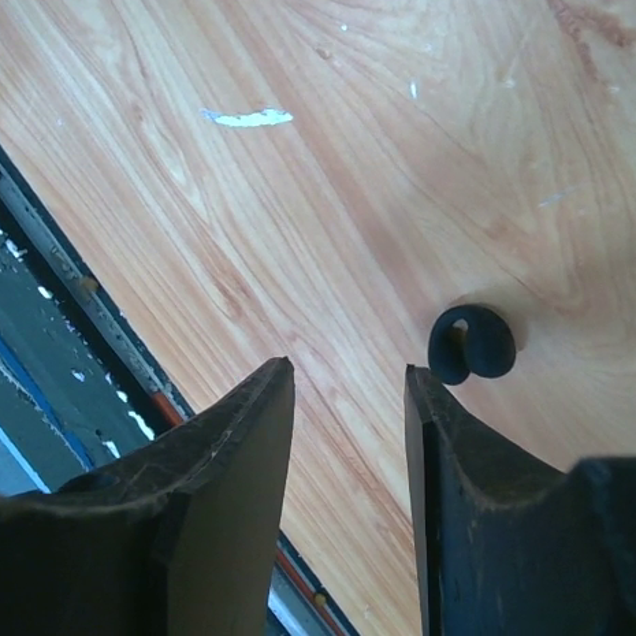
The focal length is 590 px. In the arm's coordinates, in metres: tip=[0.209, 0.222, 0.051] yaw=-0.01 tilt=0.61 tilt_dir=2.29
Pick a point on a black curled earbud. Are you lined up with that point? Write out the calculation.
Black curled earbud: at (471, 338)
Where the gripper would land if lowered straight down: (407, 312)
Offset right in the image ≈ 0.022 m
Offset up in the image ≈ -0.001 m
Image right, in the arm's axes = (cos(yaw), sin(yaw)) = (cos(-0.01), sin(-0.01)) = (1.000, -0.010)
Image up, in the arm's axes = (-sin(yaw), cos(yaw)) = (0.010, 1.000)
Move = offset right · image right + offset up · image up = 0.022 · (1.000, -0.010) + (-0.001) · (0.010, 1.000) = (0.022, -0.001) m
Target = tip + move = (0.209, 0.222) + (0.022, -0.001) = (0.231, 0.221) m
Distance to move = √(0.022² + (-0.001)²) = 0.022 m
Lined up (within 0.02 m)? 0.022 ≥ 0.02, so no
